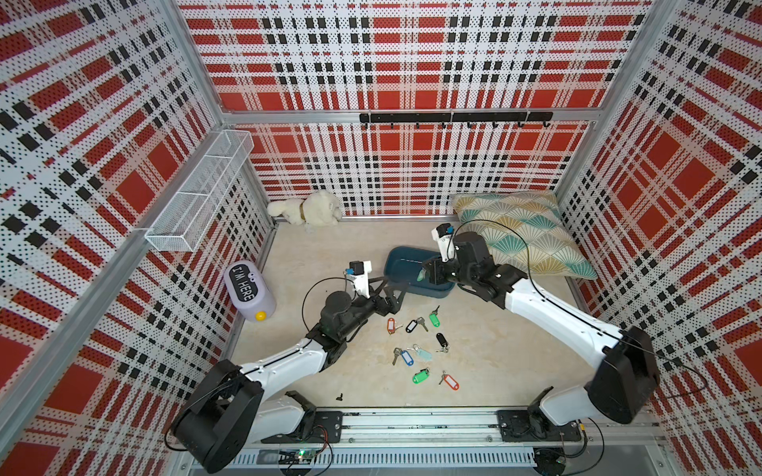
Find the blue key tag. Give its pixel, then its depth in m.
(408, 360), 0.861 m
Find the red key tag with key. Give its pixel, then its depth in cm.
(449, 380), 82.0 cm
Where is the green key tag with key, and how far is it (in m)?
(433, 315), 0.951 m
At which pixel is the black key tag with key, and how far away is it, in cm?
(439, 338), 90.2 cm
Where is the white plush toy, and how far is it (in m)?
(320, 207), 1.136 m
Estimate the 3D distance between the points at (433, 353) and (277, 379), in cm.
50.6
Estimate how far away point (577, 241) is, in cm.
108.8
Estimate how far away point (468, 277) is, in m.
0.614
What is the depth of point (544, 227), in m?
0.977
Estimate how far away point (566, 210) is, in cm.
115.3
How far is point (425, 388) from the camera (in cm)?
81.8
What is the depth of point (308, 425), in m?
0.665
